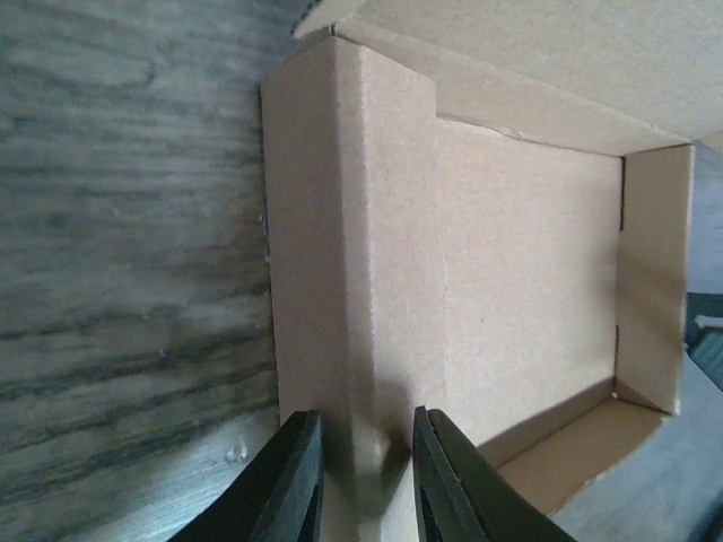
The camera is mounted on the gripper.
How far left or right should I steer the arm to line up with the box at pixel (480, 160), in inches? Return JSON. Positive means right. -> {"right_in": 1.5}
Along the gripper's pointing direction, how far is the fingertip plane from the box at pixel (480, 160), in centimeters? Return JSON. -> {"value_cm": 8.0}
